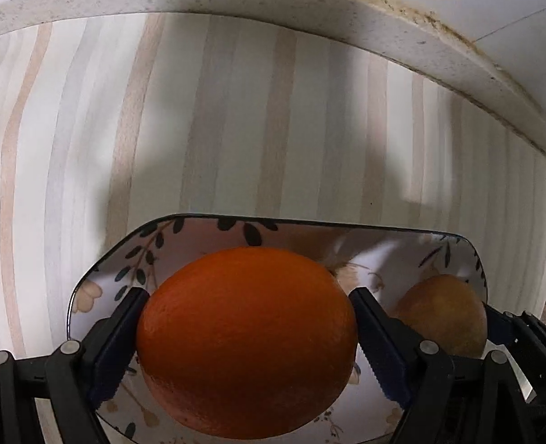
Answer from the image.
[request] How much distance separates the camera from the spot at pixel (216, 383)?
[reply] From where the picture was taken, the spot at pixel (216, 383) is about 0.074 metres away.
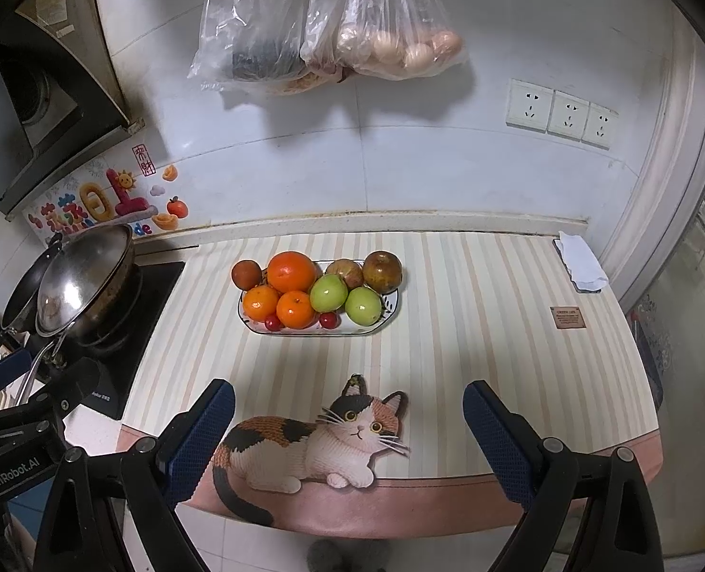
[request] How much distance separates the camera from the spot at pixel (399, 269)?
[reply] From where the picture was taken, the spot at pixel (399, 269) is about 0.456 metres away.
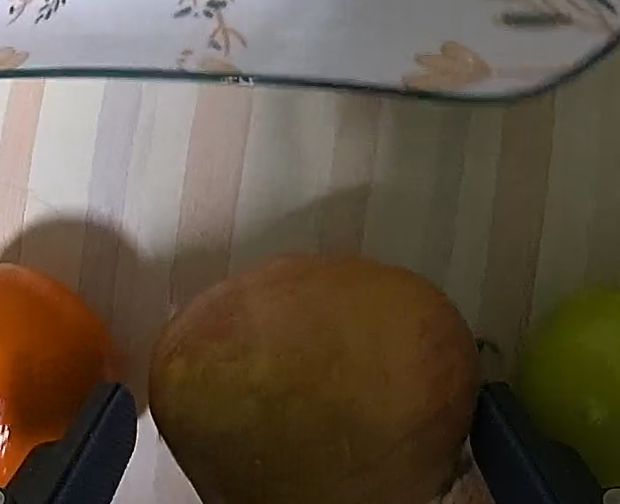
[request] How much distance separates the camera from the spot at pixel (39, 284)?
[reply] From where the picture was taken, the spot at pixel (39, 284) is about 0.122 metres away.
